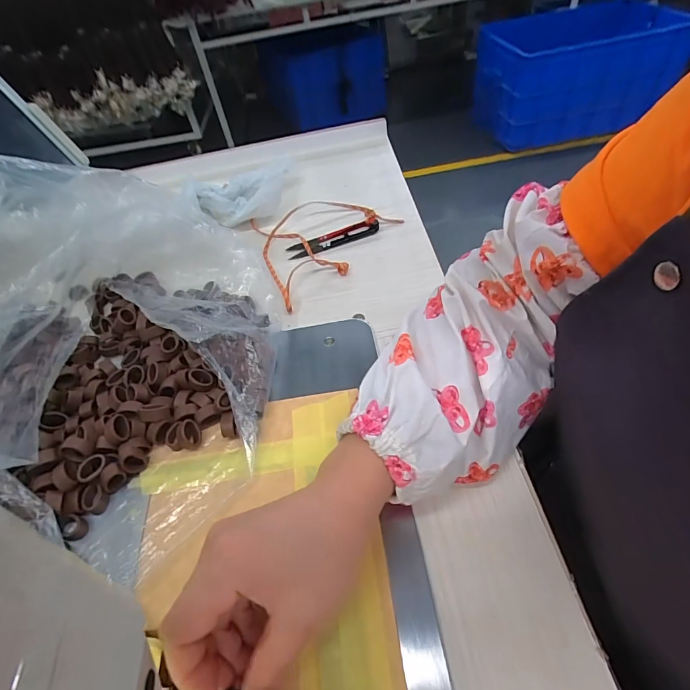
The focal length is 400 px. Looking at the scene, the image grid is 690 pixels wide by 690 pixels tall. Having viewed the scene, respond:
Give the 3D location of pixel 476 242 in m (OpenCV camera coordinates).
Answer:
(0.615, -0.479, 1.886)

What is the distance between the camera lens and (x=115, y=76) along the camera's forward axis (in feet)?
6.38

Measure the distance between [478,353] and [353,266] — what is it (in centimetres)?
20.6

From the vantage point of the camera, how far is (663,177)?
186mm

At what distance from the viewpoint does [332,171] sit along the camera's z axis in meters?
0.56

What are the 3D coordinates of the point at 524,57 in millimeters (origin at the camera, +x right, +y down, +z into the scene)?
(976, -1561, 2199)

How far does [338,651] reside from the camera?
21.6cm

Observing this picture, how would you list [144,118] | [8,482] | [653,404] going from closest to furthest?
[653,404], [8,482], [144,118]

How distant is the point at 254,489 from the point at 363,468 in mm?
95

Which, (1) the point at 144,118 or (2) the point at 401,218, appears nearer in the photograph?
(2) the point at 401,218

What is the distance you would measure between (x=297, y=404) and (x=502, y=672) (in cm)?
20.2

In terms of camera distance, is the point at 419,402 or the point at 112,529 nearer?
the point at 419,402

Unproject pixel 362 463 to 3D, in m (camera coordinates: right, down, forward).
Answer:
(0.010, 0.065, 0.222)

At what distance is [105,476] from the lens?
0.28 metres

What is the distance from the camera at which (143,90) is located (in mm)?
2008

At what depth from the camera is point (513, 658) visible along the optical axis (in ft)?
0.69

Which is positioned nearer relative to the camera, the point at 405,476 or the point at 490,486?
the point at 405,476

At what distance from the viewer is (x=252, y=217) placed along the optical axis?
47.9 cm

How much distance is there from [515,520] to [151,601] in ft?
0.74

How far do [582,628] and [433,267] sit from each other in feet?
0.99

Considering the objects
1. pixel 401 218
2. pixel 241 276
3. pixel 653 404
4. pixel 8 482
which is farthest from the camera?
pixel 401 218

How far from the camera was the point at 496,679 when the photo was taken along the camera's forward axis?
0.21 metres

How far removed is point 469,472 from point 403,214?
0.31 meters
